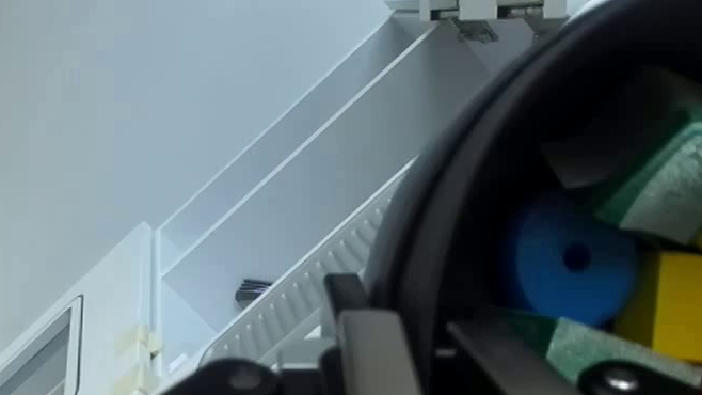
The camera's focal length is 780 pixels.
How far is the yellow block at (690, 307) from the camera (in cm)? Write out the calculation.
Real size ≈ 2.3 cm
Opposite edges: (682, 359), (699, 257)
Size in pixels = √((699 − 682)² + (359 − 257)²) = 103 px
Depth = focal length × real size ÷ size in pixels = 780 × 2.3 ÷ 103 = 17.4 cm
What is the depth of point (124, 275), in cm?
52.4
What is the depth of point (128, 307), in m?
0.450
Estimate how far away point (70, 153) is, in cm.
65.7
